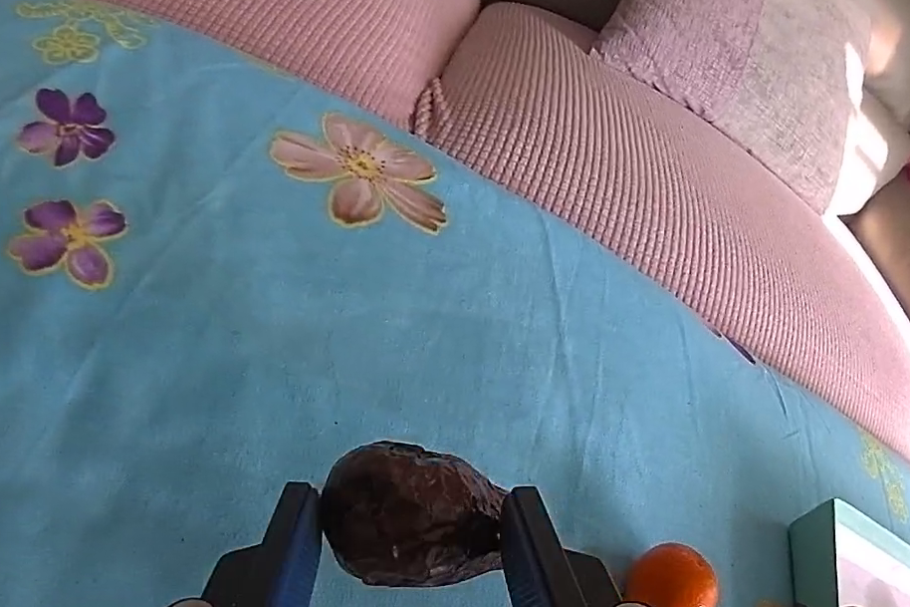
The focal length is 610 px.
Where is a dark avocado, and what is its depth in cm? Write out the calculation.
Pixel: (408, 526)
Opposite edges: (405, 587), (417, 445)
Apparent span = sqrt((417 - 405)**2 + (587 - 445)**2) = 143 px
Physical span ~ 2.9 cm
Depth = focal length * physical span / apparent span = 610 * 2.9 / 143 = 12.4 cm
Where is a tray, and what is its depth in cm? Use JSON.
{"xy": [817, 548], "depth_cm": 24.1}
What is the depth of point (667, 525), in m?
0.235
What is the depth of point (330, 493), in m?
0.119
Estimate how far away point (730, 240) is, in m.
0.439
